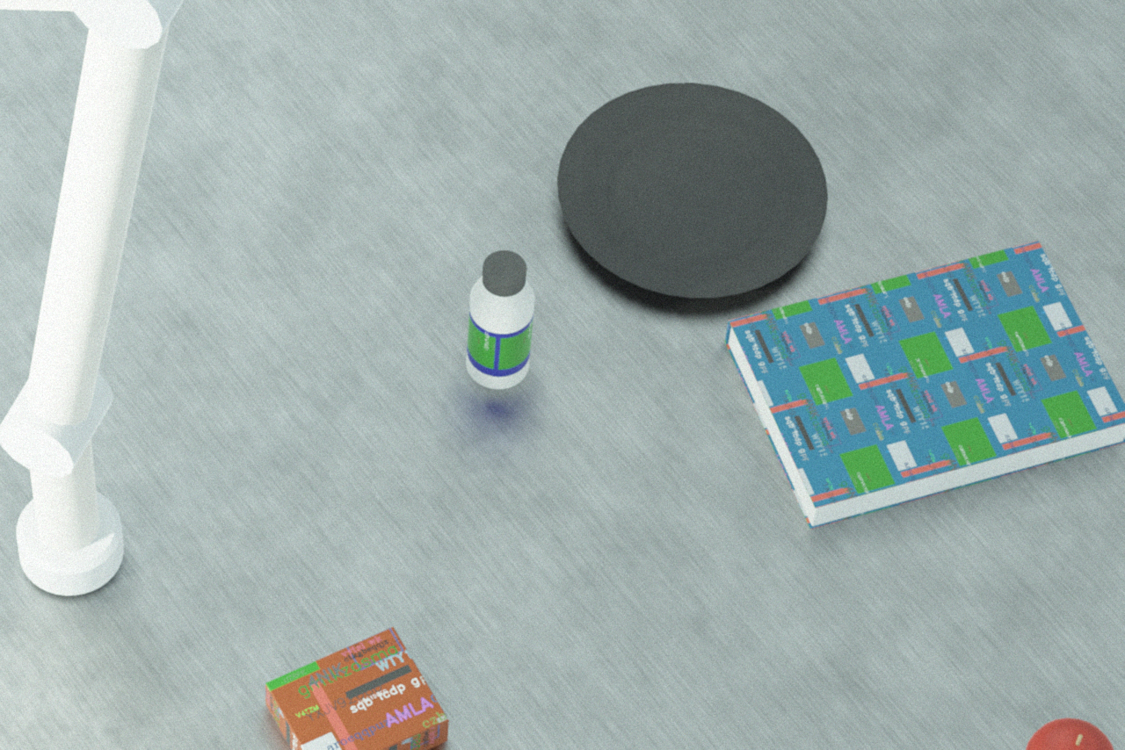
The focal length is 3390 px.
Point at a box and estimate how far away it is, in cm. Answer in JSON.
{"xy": [359, 701], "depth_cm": 219.1}
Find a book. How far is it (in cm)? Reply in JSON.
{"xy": [925, 383], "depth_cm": 236.2}
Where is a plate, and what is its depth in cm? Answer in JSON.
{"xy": [692, 190], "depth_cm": 247.6}
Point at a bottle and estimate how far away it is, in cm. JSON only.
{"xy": [500, 322], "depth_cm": 230.6}
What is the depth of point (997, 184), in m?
2.50
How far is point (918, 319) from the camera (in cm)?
239.3
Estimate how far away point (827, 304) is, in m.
2.40
